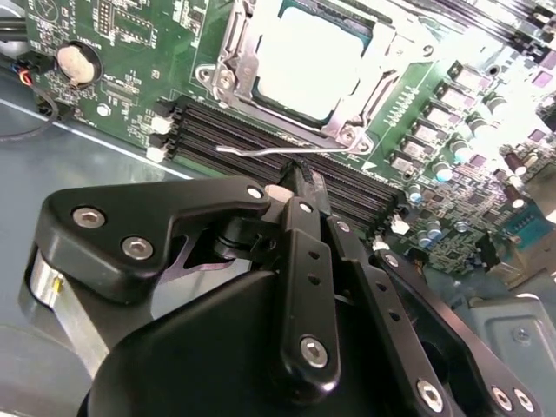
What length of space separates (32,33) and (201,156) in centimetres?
11.0

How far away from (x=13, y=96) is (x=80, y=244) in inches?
8.01

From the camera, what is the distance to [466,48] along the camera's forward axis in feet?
0.505

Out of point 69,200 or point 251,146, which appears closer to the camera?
point 69,200

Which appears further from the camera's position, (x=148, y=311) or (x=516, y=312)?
(x=516, y=312)

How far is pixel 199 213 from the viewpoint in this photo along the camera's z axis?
3.66 inches

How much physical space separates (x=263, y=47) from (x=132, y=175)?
0.349 feet

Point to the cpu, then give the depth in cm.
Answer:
(306, 59), 16.1 cm

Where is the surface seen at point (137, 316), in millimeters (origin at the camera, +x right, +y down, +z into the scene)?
(-29, 23, 70)

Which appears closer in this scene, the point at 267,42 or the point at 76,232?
the point at 76,232

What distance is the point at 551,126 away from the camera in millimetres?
165

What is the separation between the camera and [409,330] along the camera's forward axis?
82 mm

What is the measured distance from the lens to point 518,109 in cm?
16.7

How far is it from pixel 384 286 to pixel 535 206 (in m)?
0.158

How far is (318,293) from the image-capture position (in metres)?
0.079

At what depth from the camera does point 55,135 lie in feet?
0.661

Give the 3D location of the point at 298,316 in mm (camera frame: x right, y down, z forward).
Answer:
(4, 22, 69)

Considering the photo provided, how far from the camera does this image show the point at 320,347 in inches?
2.56
